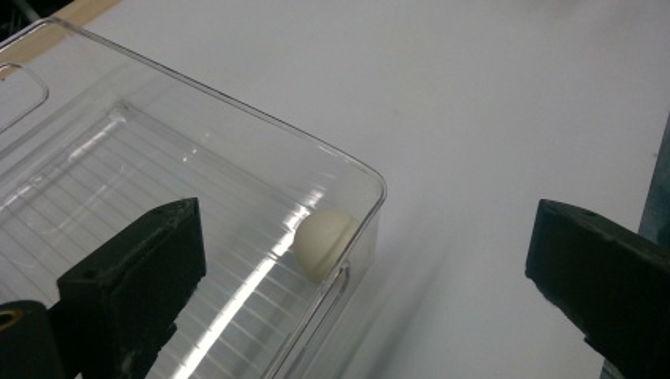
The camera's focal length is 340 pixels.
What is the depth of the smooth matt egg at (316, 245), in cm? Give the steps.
Physical span ≈ 3.9 cm
Edge pixels: (302, 269), (338, 210)
Apparent span = √((338 - 302)² + (269 - 210)²) = 69 px
Distance from the camera = focal length × physical span / apparent span = 340 × 3.9 / 69 = 19.2 cm
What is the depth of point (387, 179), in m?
0.241
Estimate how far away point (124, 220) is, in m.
0.238
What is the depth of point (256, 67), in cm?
31.1
